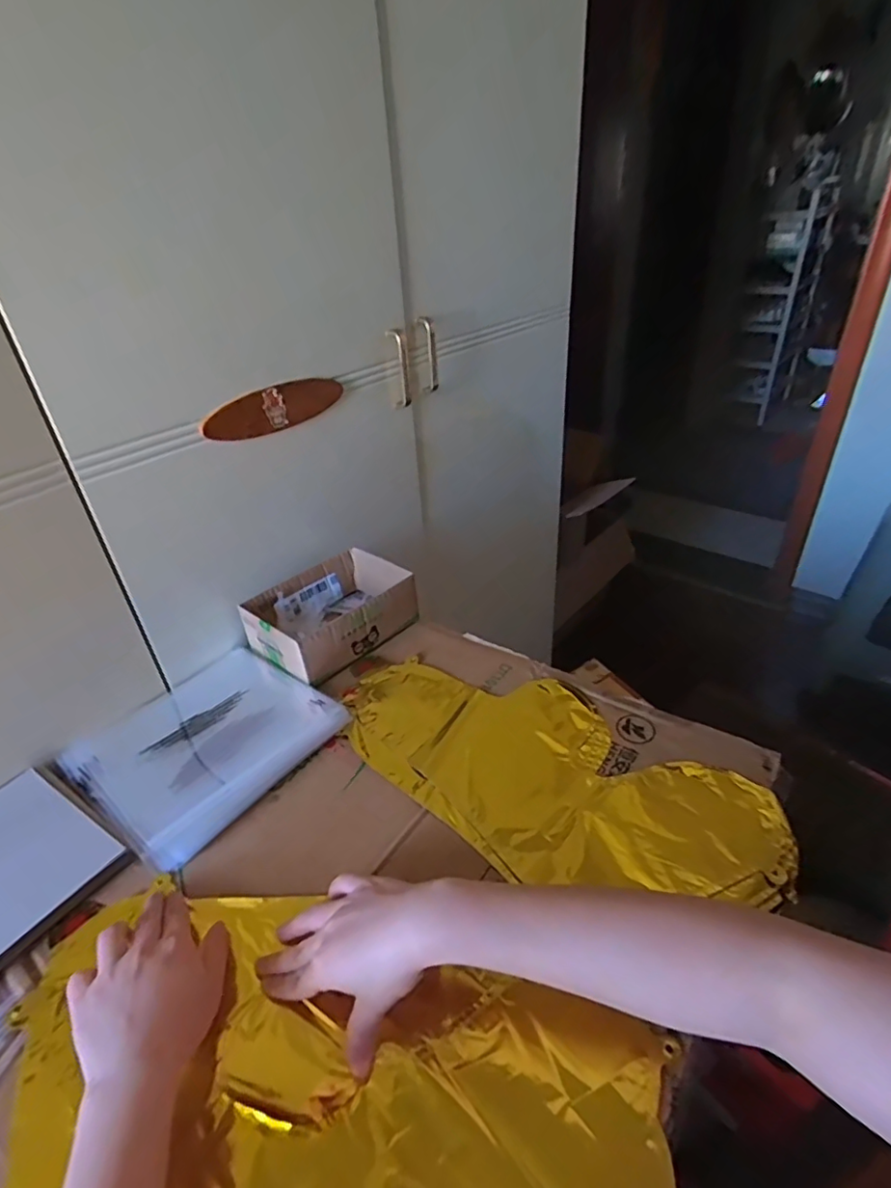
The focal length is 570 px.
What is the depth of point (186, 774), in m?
0.585
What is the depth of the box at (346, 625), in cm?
72.1
